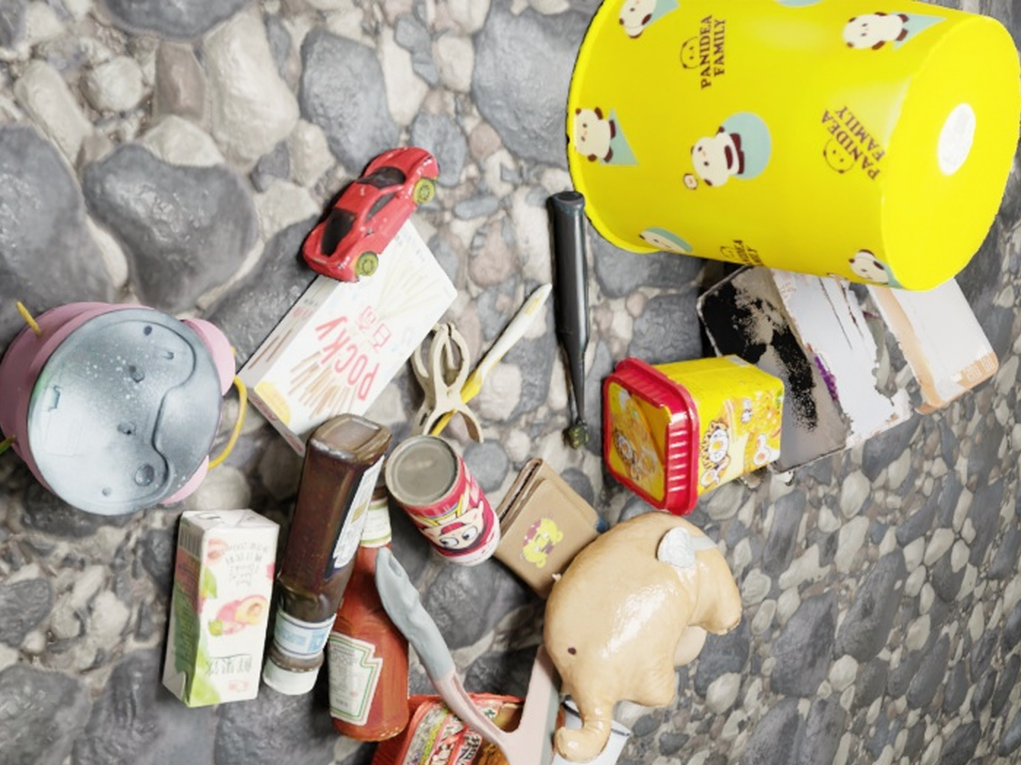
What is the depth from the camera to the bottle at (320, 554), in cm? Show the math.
Edge pixels: (357, 416), (274, 691)
Actual size across the view ≈ 19.0 cm
Size in pixels = sqrt((357 - 274)^2 + (691 - 416)^2) = 287 px
Focal length ≈ 1340 px
Distance = focal length * actual size / size in pixels = 1340 * 19.0 / 287 = 88.7 cm
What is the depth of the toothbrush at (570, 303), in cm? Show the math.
Edge pixels: (565, 191), (580, 446)
Actual size across the view ≈ 20.0 cm
Size in pixels = sqrt((580 - 565)^2 + (446 - 191)^2) = 255 px
Distance = focal length * actual size / size in pixels = 1340 * 20.0 / 255 = 105.1 cm
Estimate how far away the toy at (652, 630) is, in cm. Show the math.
Edge pixels: (722, 552), (556, 751)
Actual size across the view ≈ 21.2 cm
Size in pixels = sqrt((722 - 556)^2 + (751 - 552)^2) = 259 px
Distance = focal length * actual size / size in pixels = 1340 * 21.2 / 259 = 109.7 cm
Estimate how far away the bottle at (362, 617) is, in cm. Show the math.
Edge pixels: (375, 491), (375, 741)
Actual size across the view ≈ 17.9 cm
Size in pixels = 741 - 491 = 250 px
Distance = focal length * actual size / size in pixels = 1340 * 17.9 / 250 = 95.9 cm
